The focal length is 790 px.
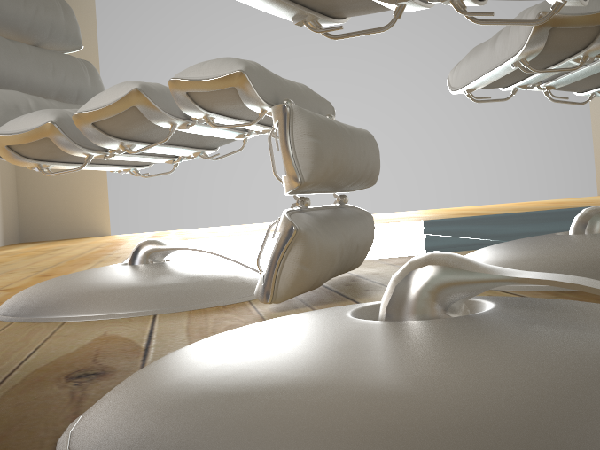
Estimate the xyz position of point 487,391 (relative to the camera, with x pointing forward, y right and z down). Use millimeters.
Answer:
(430, 102, 90)

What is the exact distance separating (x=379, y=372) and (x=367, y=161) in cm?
99

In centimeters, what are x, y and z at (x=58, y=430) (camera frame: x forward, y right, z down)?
(61, -18, 15)

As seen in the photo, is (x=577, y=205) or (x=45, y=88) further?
(x=577, y=205)

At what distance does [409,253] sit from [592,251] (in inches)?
34.8

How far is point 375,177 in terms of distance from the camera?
1.57 meters

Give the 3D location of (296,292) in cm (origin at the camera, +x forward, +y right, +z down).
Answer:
(116, 0, 10)

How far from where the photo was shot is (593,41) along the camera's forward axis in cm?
113

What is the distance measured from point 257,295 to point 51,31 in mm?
880

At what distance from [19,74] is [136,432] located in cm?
115

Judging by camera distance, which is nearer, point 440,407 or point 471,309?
point 440,407

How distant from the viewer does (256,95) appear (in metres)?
1.16

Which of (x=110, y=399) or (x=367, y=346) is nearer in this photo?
(x=367, y=346)

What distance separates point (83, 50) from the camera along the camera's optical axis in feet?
22.1

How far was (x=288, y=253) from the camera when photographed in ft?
3.72

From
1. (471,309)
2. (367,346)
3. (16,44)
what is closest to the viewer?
(367,346)

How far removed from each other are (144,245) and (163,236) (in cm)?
401

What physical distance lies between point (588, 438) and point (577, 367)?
0.07m

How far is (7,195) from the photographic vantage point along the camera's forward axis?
630 cm

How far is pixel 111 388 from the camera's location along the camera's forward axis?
0.74m

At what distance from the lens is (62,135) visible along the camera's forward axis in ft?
4.05

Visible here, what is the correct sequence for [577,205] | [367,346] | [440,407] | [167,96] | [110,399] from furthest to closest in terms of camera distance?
1. [577,205]
2. [167,96]
3. [110,399]
4. [367,346]
5. [440,407]

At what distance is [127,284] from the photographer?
4.28 feet
